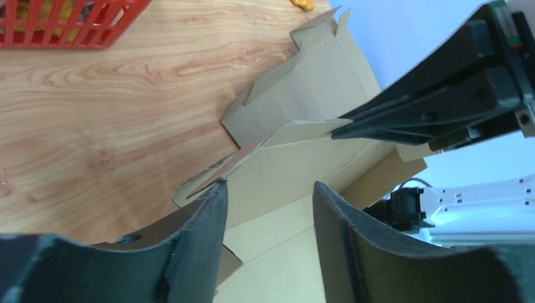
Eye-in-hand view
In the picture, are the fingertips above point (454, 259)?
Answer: yes
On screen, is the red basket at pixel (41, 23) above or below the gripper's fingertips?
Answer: above
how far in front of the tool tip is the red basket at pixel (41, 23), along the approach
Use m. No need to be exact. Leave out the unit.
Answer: 0.17
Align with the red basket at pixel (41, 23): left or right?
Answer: left
